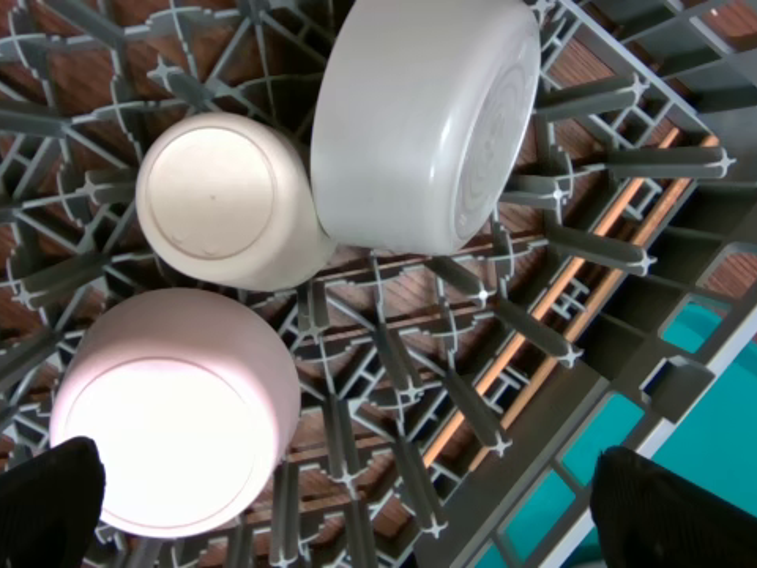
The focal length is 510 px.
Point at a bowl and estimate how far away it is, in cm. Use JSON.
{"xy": [178, 393], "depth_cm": 21.2}
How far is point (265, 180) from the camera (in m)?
0.172
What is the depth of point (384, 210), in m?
0.182
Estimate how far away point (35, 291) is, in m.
0.246
